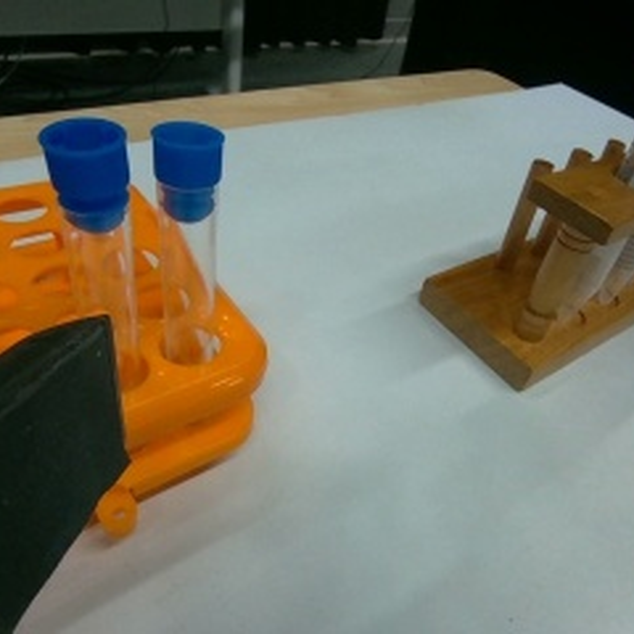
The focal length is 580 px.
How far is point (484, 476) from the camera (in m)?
0.212
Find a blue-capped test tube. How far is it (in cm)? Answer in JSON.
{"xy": [188, 141], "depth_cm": 12.9}
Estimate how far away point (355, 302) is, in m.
0.274
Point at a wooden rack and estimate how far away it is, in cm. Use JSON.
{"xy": [508, 320], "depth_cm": 25.9}
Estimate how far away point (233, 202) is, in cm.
32.1
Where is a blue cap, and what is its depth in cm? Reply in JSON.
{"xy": [83, 141], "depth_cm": 11.7}
